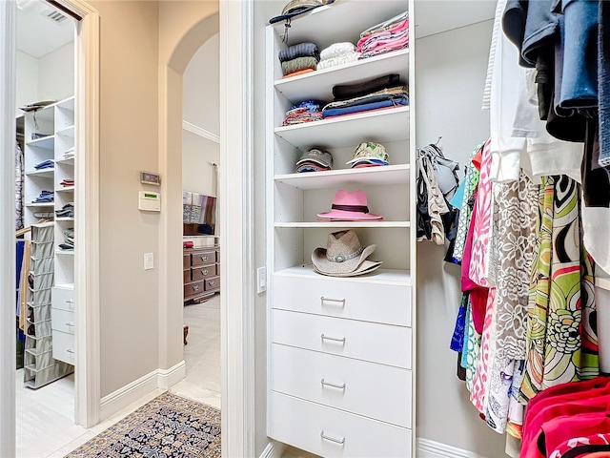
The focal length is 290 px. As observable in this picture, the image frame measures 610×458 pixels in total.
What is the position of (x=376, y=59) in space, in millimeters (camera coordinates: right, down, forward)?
(298, -711, 1201)

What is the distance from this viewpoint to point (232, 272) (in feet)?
4.16

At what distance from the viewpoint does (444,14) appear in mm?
1322

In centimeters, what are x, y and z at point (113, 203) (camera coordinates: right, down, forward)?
(-126, -17, 189)

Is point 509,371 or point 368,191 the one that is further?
point 368,191

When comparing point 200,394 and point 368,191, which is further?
point 200,394

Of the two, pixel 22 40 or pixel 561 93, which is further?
pixel 22 40

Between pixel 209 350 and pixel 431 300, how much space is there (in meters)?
2.26

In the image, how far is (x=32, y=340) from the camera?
2.15 metres

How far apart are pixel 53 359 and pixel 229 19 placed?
2.64 m

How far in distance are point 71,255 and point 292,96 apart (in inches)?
80.1

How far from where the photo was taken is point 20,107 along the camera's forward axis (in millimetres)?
2525

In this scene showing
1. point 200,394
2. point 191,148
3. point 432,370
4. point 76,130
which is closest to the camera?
point 432,370

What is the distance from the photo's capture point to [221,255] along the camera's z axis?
1.28 m

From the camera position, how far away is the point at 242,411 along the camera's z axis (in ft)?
4.15

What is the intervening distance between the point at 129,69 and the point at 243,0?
1.18 meters

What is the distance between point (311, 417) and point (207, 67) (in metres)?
3.95

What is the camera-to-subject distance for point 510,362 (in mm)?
876

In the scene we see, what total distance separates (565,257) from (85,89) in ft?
7.91

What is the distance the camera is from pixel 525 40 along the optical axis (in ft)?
1.46

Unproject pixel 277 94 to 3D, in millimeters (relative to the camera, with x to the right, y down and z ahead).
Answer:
(-141, -695, 1483)

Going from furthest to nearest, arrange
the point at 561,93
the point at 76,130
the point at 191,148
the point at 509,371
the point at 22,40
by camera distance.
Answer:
the point at 191,148 → the point at 22,40 → the point at 76,130 → the point at 509,371 → the point at 561,93

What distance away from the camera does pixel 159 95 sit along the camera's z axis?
2178mm
